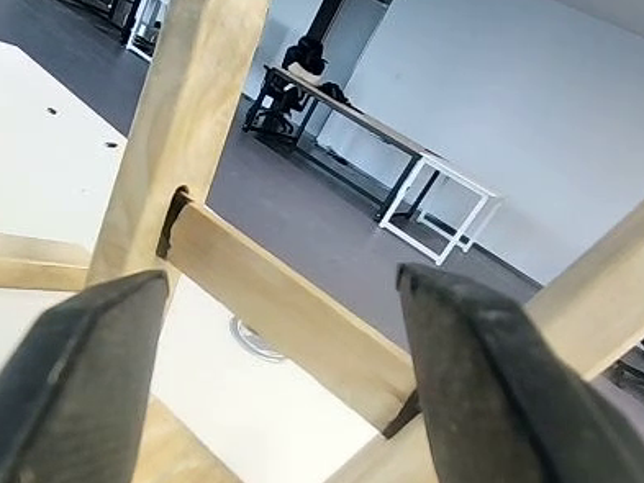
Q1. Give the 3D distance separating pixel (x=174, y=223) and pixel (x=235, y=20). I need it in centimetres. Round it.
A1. 8

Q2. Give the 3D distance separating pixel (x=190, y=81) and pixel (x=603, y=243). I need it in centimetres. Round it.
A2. 13

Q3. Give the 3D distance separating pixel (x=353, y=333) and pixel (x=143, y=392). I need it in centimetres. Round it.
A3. 9

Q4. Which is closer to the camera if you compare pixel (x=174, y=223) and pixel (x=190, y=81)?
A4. pixel (x=190, y=81)

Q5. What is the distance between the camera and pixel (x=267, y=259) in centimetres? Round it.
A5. 18

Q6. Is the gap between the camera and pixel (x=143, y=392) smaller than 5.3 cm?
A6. No.

